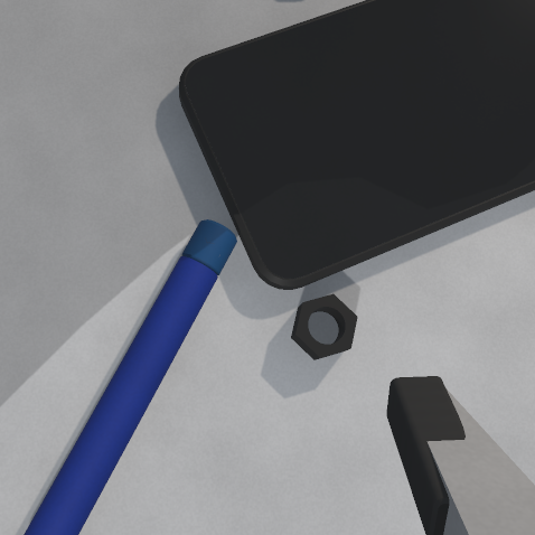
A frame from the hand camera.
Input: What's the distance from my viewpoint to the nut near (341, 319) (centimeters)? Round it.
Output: About 18 cm
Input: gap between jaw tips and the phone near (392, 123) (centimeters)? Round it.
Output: About 13 cm
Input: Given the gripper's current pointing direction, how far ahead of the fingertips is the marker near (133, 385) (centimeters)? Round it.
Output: About 5 cm
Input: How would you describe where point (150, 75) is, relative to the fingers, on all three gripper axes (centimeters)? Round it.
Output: 1 cm to the left / 2 cm up / 13 cm forward
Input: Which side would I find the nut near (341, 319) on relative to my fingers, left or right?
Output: Right
